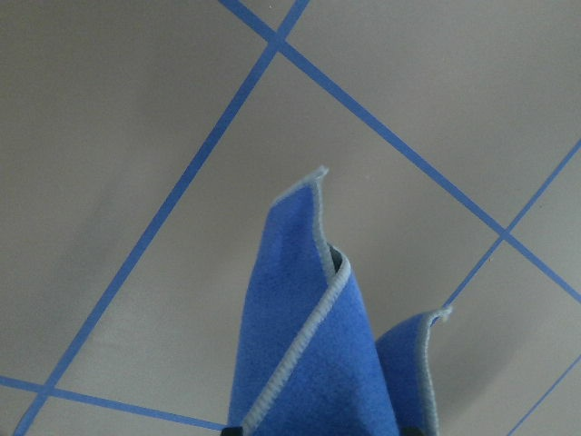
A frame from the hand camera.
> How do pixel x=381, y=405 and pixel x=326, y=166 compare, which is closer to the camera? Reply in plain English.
Pixel x=381, y=405 is nearer the lens.
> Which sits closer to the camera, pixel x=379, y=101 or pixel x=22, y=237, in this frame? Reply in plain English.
That's pixel x=22, y=237.
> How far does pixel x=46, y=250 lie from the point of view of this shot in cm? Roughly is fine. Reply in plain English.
Looks like 36 cm.
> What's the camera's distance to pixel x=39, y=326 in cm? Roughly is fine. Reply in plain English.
Pixel x=39, y=326 sits about 38 cm away.
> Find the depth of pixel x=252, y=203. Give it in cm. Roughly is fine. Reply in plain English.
The camera is 41 cm from pixel x=252, y=203.
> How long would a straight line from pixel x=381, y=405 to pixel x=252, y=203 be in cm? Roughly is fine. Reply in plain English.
Looks like 27 cm.
